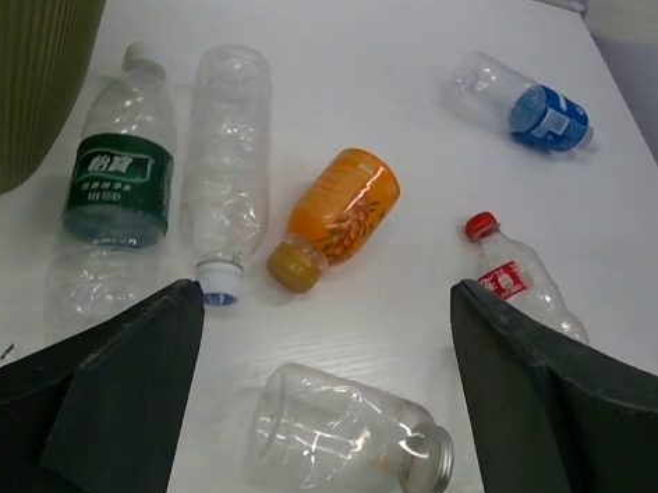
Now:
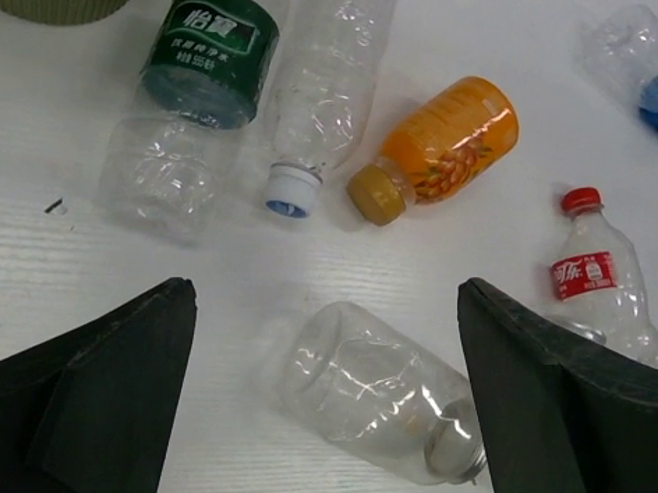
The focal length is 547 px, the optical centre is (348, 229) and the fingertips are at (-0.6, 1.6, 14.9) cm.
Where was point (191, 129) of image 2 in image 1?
[112, 251]
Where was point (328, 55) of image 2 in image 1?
[222, 164]
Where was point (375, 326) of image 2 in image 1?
[317, 377]
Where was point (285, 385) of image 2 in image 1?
[252, 455]
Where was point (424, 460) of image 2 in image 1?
[401, 490]
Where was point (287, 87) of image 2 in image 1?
[194, 198]
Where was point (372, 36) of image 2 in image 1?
[255, 141]
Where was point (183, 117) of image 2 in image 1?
[103, 244]
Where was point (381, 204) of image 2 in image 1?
[298, 273]
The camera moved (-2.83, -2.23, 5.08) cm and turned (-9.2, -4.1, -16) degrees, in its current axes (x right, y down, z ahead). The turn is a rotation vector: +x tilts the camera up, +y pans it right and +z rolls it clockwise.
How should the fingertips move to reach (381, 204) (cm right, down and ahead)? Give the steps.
Same point in image 1: (298, 273)
Lens distortion: small
With the camera's turn undone = (298, 273) rotated by (9.2, 4.1, 16) degrees = (339, 176)
Disparity in x = 339 - 381 = -42 px
Pixels from centre = 339 - 348 = -9 px
Depth = (focal length * move right - pixels from centre * move ahead) / disparity = (547 * (-2.83) - (-9) * 5.08) / (-42) = (-1548.01 - (-45.72)) / (-42) = -1502.29 / (-42) = 35.8 cm
Right of the camera = (x - centre x) * depth / focal length = (381 - 348) * 35.8 / 547 = 2.2 cm
Down from the camera = (y - centre y) * depth / focal length = (204 - 229) * 35.8 / 547 = -1.6 cm
Offset = (right, down, depth) - fingertips = (2.2, -1.6, 35.8) - (-0.6, 1.6, 14.9) = (2.8, -3.2, 20.9) cm
Between the fingers? no
